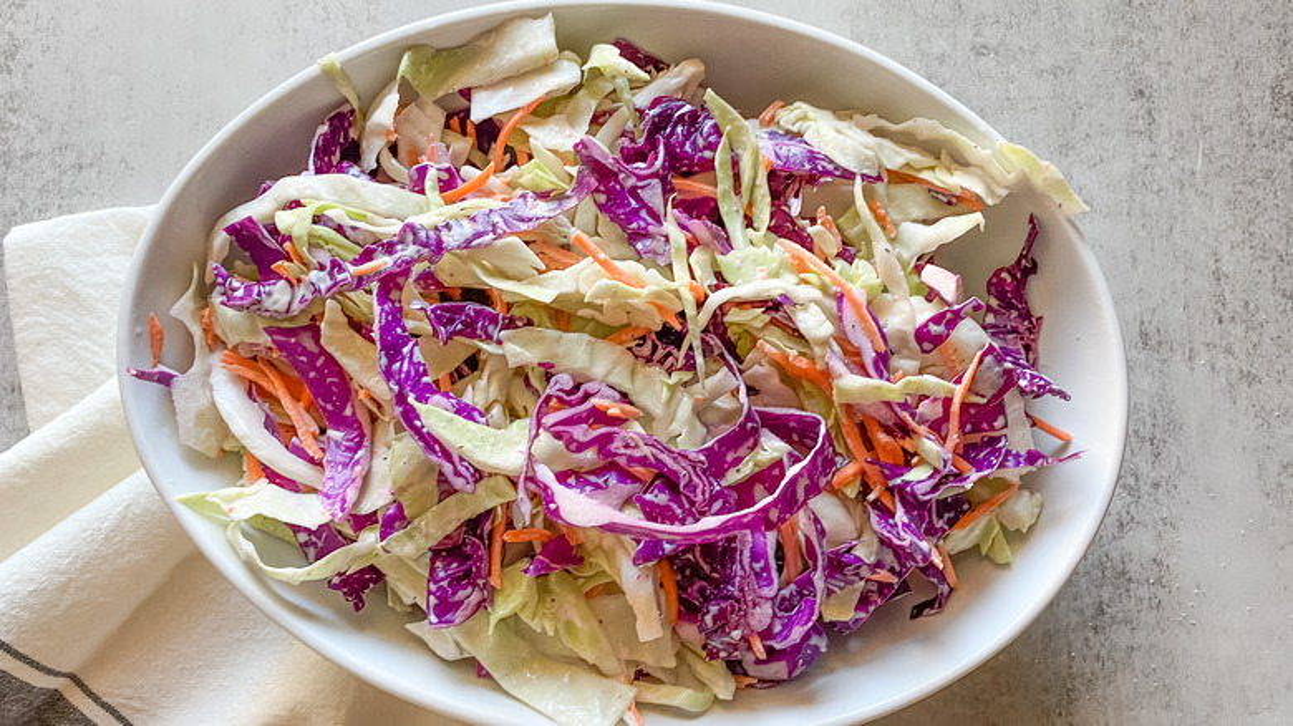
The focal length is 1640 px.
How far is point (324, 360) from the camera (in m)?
0.40
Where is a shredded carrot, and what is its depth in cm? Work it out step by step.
Location: (841, 285)
Endpoints: (783, 239), (884, 348)
Apparent size = √((884 - 783)² + (348 - 239)²) = 149 px
Actual size ≈ 3.6 cm
Depth = focal length × actual size / apparent size = 1640 × 3.6 / 149 = 39.6 cm
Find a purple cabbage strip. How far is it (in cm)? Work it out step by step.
Location: (397, 254)
Endpoints: (224, 304), (589, 191)
Apparent size = √((589 - 224)² + (304 - 191)²) = 382 px
Actual size ≈ 9.0 cm
Depth = focal length × actual size / apparent size = 1640 × 9.0 / 382 = 38.6 cm
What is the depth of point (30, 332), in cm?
44.1
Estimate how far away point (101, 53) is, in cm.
46.0
